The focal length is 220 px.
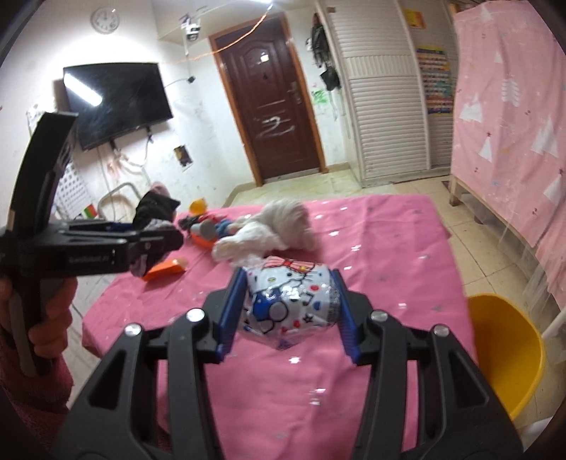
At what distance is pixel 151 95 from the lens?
1.196 metres

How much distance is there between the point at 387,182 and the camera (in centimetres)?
194.2

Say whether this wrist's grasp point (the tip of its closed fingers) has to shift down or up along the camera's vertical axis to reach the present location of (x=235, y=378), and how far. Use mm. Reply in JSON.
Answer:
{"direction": "down", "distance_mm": 105}

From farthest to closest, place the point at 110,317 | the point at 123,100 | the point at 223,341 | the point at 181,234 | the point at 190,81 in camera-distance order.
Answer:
the point at 190,81 > the point at 123,100 > the point at 110,317 > the point at 181,234 > the point at 223,341

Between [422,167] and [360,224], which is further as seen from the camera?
[422,167]

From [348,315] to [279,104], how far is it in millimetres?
2565

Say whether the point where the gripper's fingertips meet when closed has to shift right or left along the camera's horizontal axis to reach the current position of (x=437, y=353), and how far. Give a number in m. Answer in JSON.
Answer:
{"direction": "right", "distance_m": 0.049}

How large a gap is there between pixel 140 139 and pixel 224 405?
5.324ft

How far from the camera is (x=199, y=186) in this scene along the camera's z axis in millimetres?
1948

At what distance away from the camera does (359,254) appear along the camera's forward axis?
25.9 centimetres

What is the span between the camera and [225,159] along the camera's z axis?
101.50 inches

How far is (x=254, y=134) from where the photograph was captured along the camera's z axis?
8.021 feet

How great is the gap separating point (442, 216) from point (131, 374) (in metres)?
1.771

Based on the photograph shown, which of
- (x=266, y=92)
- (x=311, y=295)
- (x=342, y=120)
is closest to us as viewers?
(x=311, y=295)

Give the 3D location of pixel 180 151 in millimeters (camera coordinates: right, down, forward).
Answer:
(-937, -625, 1680)

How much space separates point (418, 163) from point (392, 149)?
333 millimetres

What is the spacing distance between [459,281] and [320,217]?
0.234m

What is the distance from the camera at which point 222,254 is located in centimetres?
24.9

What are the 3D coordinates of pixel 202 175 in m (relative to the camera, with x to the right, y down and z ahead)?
(-0.841, -0.472, 2.024)

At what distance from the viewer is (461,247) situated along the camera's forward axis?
3.410 feet

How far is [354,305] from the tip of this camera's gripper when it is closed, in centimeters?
5.3

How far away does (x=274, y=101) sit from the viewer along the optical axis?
2.216 metres

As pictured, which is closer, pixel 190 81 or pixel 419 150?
pixel 190 81

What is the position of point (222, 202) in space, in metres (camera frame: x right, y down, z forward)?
(-0.724, -0.226, 2.365)

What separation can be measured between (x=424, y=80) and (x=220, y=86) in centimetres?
216.8

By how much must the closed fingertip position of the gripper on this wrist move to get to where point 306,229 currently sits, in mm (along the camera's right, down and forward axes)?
(23, -28, 143)

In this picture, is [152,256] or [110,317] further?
[110,317]
